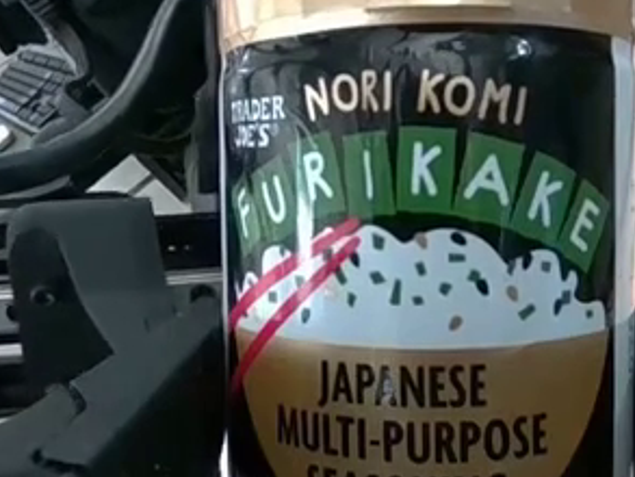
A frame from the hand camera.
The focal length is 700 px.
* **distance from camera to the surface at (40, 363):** 15.5cm
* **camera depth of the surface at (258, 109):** 8.5cm
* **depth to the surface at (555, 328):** 7.9cm
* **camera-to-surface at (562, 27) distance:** 7.7cm
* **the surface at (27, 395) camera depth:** 17.6cm
